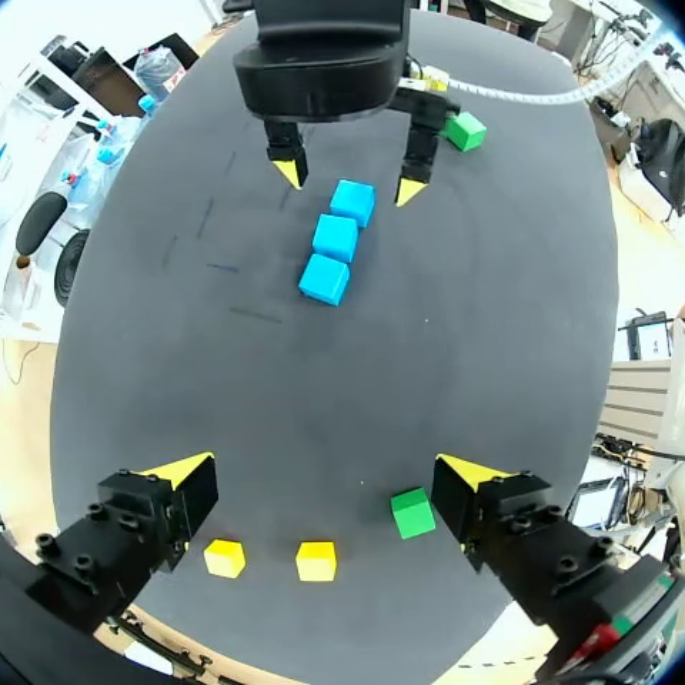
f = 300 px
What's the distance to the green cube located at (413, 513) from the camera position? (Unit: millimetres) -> About 207 mm.
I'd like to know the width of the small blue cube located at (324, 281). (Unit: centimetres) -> 3.6 cm wide.
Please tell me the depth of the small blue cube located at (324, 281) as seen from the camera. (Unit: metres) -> Close to 0.231 m.
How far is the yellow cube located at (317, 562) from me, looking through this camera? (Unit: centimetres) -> I'd say 21.3 cm.
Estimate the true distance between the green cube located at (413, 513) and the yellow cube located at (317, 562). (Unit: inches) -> I get 3.7 in.
